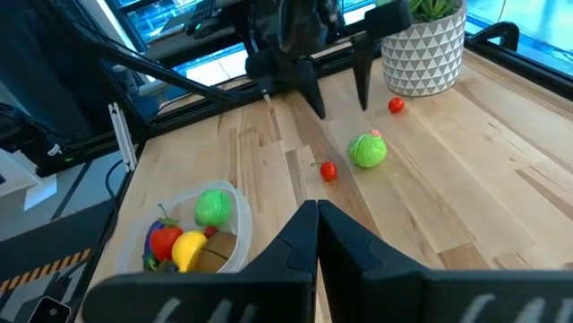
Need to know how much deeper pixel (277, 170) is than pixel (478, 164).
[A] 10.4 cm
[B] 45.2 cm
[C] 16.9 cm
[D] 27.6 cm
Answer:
[A] 10.4 cm
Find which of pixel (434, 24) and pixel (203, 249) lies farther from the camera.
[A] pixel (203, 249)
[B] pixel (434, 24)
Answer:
[B] pixel (434, 24)
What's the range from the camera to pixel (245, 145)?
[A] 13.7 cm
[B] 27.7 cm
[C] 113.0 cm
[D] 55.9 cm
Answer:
[D] 55.9 cm
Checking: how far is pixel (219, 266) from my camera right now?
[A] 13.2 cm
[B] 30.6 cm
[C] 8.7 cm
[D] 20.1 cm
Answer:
[B] 30.6 cm
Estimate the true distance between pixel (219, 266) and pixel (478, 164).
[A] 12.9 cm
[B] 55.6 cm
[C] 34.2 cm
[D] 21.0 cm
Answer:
[C] 34.2 cm
